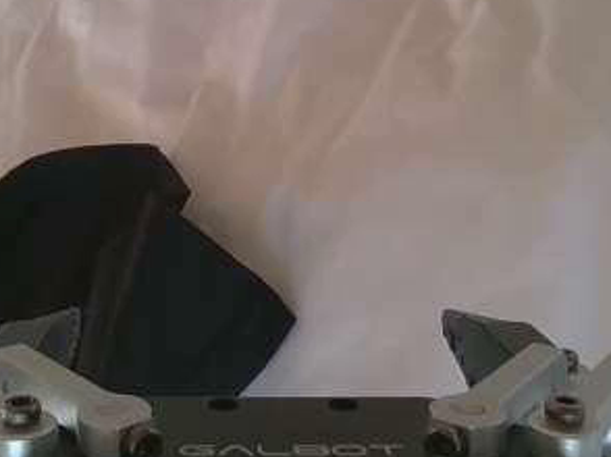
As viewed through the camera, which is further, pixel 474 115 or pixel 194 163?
pixel 194 163

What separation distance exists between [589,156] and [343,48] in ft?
0.484

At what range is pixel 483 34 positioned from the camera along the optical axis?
1.072 feet

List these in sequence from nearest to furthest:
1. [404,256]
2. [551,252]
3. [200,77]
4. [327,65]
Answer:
[551,252] < [404,256] < [327,65] < [200,77]

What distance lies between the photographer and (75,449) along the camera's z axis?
0.125m

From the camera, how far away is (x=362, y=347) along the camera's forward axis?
29.3 centimetres

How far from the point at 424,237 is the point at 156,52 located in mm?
263

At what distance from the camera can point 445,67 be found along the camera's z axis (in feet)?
1.082

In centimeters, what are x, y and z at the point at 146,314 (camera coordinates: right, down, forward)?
(-6.5, 3.5, 33.1)

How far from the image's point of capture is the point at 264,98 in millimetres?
405

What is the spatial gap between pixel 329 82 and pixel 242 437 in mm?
266

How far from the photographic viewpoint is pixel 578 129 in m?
0.276

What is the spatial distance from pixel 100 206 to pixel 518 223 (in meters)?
0.219

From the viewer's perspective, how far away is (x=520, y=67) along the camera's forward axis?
0.992 feet

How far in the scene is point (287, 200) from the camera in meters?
0.351

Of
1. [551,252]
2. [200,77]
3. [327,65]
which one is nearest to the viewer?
[551,252]

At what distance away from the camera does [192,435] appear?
13.0 centimetres

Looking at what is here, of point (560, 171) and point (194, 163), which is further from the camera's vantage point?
point (194, 163)

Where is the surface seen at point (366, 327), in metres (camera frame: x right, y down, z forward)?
(0.021, 0.034, 0.295)

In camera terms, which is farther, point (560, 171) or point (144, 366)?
point (144, 366)

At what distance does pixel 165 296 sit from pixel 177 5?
0.241 meters

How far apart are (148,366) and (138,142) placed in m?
0.173

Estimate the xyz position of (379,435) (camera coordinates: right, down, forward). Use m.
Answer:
(0.011, 0.032, 0.133)
